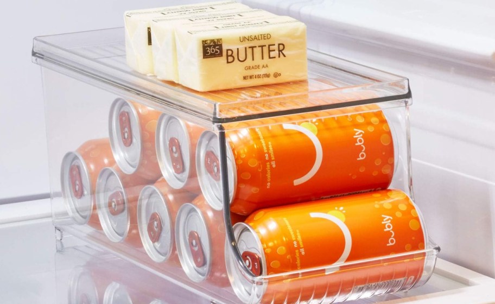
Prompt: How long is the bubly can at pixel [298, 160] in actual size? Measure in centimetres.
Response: 12.3 cm.

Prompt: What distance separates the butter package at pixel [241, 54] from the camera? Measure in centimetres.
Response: 80.0 cm.

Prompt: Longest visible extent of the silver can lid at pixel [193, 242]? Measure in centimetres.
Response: 5.0 cm.

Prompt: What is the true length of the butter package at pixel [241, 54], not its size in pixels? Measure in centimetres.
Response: 8.1 cm.

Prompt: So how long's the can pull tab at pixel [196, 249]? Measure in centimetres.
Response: 2.3 cm.

